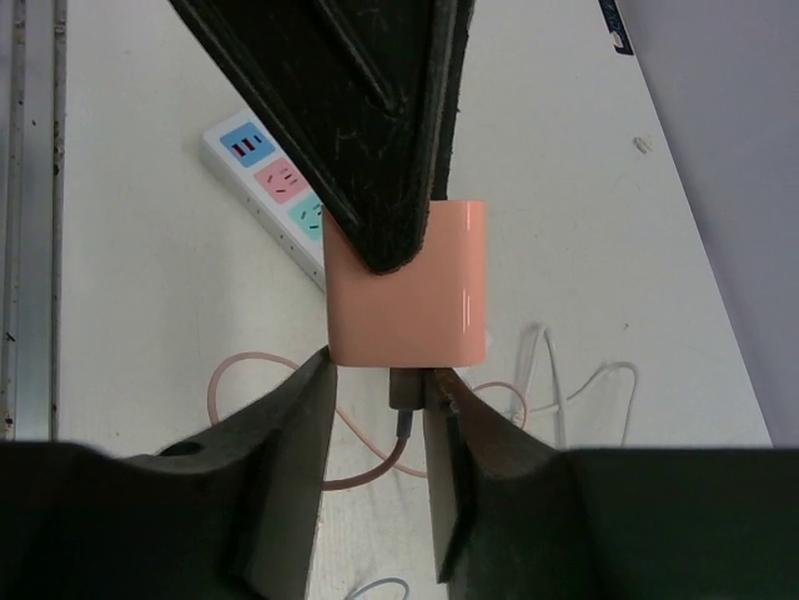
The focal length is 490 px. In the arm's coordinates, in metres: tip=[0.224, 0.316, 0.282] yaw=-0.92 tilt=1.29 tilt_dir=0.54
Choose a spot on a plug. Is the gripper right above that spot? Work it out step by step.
Plug: pixel (406, 281)
Where the gripper would land: (379, 361)
Gap right in the image: about -0.006 m (measured in the arm's xy plane; from this camera angle, the point appears right of the landing spot)
Gap up in the image: about 0.011 m
Image right, in the arm's axes = (cos(yaw), sin(yaw)) = (cos(-0.92), sin(-0.92)) = (0.606, -0.796)
Image up, in the arm's axes = (-sin(yaw), cos(yaw)) = (0.796, 0.606)
Move = gap right * image right + gap up * image up = -0.006 * (0.606, -0.796) + 0.011 * (0.796, 0.606) = (0.005, 0.011) m
Goal = tip + move = (0.224, 0.316) + (0.005, 0.011) = (0.229, 0.327) m
Distance to move = sqrt(0.005^2 + 0.011^2) = 0.012 m
Lined up (within 0.02 m)? 0.012 < 0.02, so yes
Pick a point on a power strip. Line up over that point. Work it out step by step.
Power strip: pixel (269, 175)
Where the gripper would land: (379, 361)
Gap right in the image: about -0.028 m
Gap up in the image: about 0.216 m
Image right, in the arm's axes = (cos(yaw), sin(yaw)) = (cos(-0.92), sin(-0.92)) = (0.606, -0.796)
Image up, in the arm's axes = (-sin(yaw), cos(yaw)) = (0.796, 0.606)
Move = gap right * image right + gap up * image up = -0.028 * (0.606, -0.796) + 0.216 * (0.796, 0.606) = (0.155, 0.153) m
Goal = tip + move = (0.224, 0.316) + (0.155, 0.153) = (0.379, 0.469) m
Distance to move = sqrt(0.155^2 + 0.153^2) = 0.218 m
Lined up to begin with (within 0.02 m)? 0.218 >= 0.02, so no
